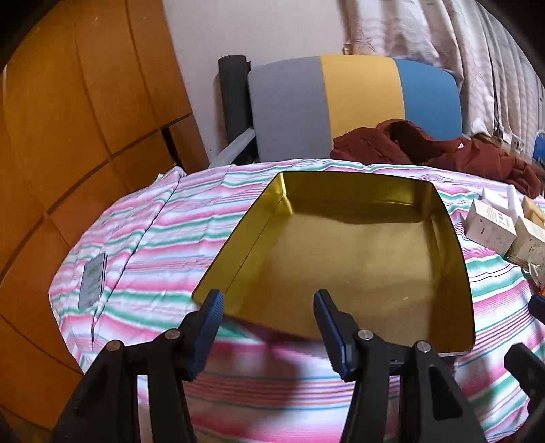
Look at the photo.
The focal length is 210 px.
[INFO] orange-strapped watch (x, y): not in this picture
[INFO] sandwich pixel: sandwich not found
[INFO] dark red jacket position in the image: x=426, y=147
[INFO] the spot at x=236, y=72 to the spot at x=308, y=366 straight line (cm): 125.7
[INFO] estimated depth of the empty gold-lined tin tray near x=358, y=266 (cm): 24.2
